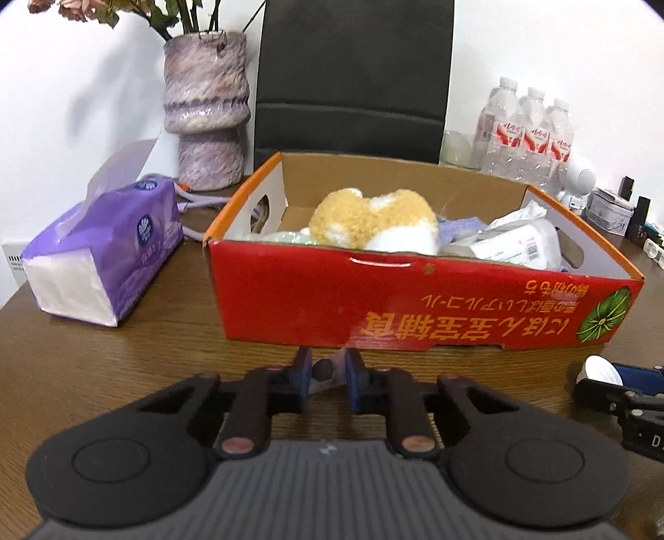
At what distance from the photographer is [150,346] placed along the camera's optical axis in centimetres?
18.0

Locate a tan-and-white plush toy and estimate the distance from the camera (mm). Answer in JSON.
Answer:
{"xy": [374, 222], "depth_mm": 217}

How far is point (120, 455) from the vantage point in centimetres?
4.6

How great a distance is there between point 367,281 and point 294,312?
4.5cm

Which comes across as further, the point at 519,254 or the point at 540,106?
the point at 540,106

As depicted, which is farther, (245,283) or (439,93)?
(439,93)

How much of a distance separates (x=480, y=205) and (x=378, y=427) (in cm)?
32.4

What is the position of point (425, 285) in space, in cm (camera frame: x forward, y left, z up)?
(15.7, -5.1, -0.3)

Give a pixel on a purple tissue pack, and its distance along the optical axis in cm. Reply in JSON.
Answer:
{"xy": [104, 253], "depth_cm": 16.4}

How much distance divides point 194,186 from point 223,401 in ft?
1.364

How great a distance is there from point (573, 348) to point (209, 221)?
39.0cm

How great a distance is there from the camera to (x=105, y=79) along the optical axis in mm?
398

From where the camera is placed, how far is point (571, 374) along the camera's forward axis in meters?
0.171

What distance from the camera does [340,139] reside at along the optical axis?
38.7 centimetres

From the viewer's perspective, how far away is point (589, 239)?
9.01 inches

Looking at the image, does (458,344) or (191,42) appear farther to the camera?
(191,42)

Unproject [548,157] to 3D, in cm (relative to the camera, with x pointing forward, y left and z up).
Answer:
(42.5, -39.7, 21.9)

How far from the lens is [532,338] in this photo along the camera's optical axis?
0.185 m

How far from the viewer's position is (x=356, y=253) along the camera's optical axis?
0.486 ft
